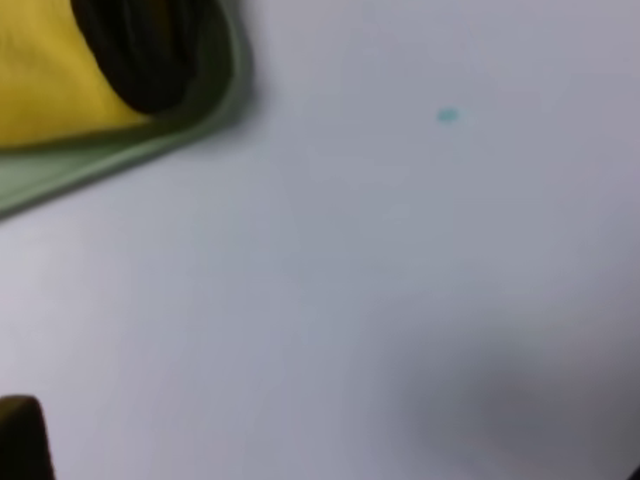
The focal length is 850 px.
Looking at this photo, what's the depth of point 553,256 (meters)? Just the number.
0.354
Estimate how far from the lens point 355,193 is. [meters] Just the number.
0.352
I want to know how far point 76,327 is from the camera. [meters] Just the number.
0.345
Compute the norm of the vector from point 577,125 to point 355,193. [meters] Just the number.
0.099
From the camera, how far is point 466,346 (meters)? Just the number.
0.351
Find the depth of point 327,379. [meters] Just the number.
0.349
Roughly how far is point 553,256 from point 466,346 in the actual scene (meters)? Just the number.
0.053
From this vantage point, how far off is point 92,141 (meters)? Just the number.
0.342
